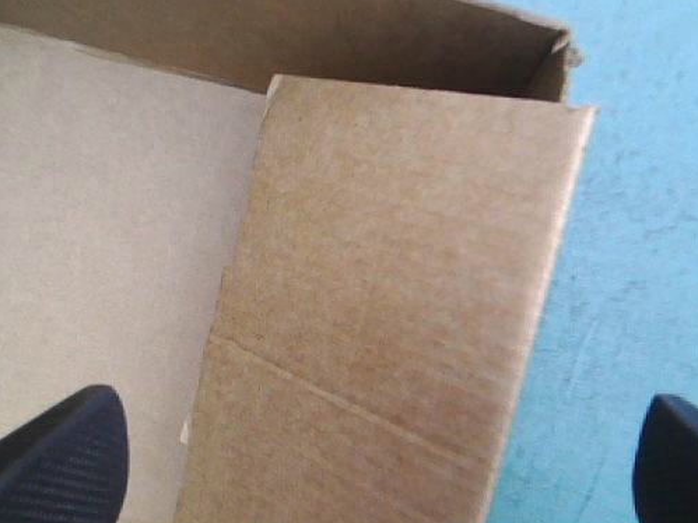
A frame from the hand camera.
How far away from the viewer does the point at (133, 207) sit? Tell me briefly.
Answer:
About 26.5 cm.
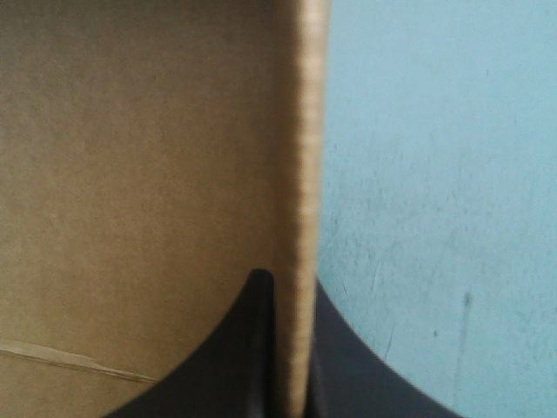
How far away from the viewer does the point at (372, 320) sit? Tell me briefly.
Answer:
About 33.8 cm.
